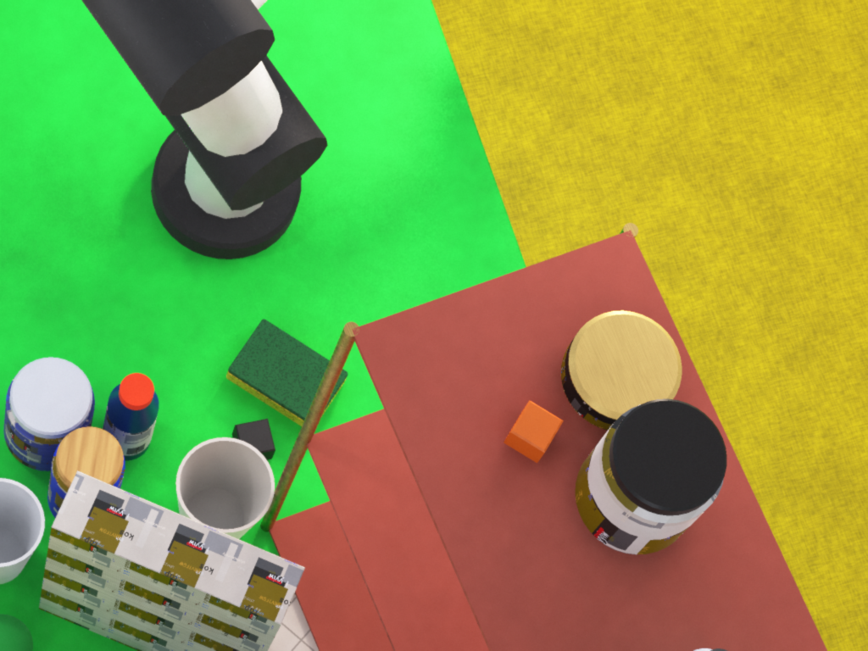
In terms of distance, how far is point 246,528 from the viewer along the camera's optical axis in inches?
94.31

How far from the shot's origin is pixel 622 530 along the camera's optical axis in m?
1.935

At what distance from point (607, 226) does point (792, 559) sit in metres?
0.463

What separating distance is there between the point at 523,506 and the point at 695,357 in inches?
53.28

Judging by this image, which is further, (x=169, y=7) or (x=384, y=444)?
(x=384, y=444)

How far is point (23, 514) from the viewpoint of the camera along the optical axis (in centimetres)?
241.7

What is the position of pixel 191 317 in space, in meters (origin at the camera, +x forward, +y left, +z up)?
(2.569, 0.228, 0.008)

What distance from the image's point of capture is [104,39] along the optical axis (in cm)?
264.8

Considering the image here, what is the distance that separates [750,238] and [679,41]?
27.3 centimetres

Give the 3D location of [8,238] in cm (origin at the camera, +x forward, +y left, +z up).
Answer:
(256.4, 39.9, 8.1)

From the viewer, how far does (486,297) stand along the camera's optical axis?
2031 millimetres

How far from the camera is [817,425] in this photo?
3306mm

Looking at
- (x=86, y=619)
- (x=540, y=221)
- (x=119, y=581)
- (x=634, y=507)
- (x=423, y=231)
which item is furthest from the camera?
(x=540, y=221)

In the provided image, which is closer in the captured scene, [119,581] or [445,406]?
[445,406]

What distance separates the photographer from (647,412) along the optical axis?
1.902 metres

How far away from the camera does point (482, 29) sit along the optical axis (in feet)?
11.176

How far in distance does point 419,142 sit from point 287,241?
0.554ft
